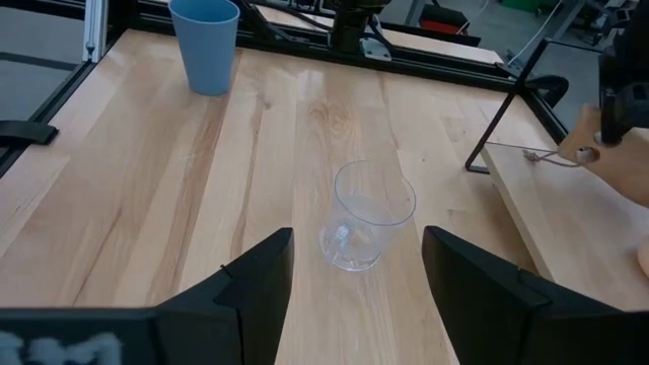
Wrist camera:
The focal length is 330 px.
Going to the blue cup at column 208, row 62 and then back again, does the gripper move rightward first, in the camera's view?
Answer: No
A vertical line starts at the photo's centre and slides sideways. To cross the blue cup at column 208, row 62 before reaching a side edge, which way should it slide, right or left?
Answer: Left
